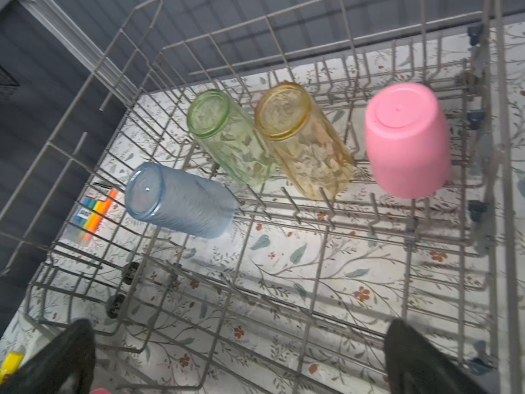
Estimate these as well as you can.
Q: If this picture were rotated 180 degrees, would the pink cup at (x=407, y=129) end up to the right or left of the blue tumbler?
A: Left
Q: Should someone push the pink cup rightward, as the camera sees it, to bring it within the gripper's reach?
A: No
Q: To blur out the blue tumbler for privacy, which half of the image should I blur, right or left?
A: Left
